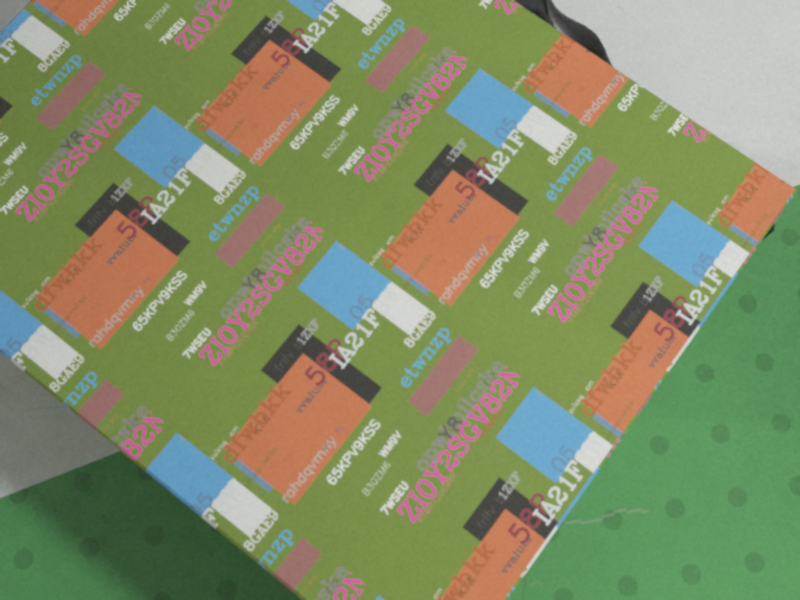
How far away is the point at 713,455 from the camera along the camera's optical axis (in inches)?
12.43

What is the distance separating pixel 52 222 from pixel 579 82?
15.3 cm

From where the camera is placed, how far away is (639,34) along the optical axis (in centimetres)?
35.5

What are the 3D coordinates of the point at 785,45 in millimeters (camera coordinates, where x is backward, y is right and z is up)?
(-355, 136, 90)

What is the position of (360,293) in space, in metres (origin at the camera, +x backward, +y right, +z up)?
(-0.271, -0.011, 0.002)

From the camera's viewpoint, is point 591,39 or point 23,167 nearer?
point 23,167

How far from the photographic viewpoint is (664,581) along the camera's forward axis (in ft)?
1.001

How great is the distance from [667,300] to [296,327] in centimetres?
10.0

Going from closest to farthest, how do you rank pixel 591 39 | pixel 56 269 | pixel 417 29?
pixel 56 269
pixel 417 29
pixel 591 39

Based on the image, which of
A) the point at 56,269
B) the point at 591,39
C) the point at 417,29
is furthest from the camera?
the point at 591,39

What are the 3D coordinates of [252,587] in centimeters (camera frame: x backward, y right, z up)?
(-30.4, -4.5, -8.7)

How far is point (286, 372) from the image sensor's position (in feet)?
0.869

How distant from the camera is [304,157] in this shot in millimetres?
281

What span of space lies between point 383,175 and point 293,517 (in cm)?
9.6

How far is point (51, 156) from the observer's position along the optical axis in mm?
281

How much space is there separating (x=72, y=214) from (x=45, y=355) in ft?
0.131

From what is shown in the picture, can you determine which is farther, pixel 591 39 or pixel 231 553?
pixel 591 39

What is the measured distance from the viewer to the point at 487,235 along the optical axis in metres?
0.276

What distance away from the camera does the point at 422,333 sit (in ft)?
0.879

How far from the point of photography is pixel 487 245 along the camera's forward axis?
27.5 cm

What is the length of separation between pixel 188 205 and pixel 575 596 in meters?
0.163

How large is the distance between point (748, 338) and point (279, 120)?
0.166 metres
